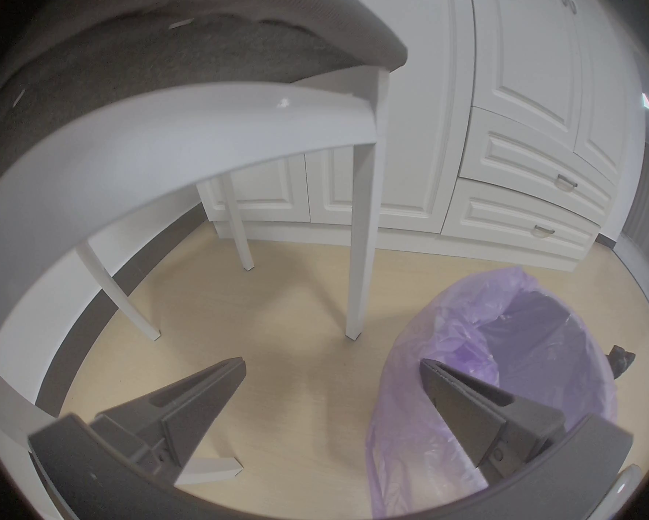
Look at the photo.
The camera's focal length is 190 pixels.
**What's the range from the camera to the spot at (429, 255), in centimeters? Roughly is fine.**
58cm

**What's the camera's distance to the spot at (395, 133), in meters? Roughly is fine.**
0.38m

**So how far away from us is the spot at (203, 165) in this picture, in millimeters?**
59mm

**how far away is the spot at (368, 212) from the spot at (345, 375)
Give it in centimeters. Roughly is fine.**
29cm

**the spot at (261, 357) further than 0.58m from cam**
no

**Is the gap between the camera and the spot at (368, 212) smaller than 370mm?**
yes

